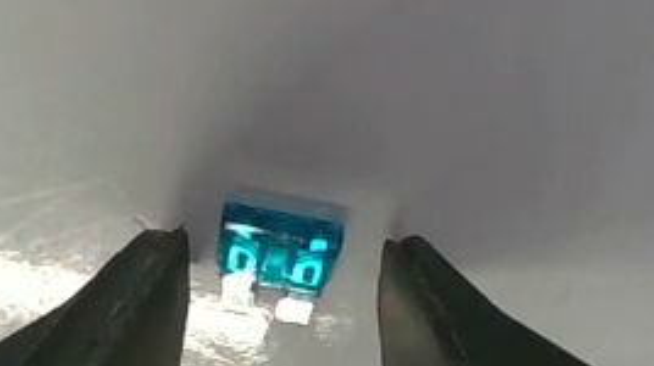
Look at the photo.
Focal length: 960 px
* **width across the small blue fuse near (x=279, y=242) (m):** 0.02
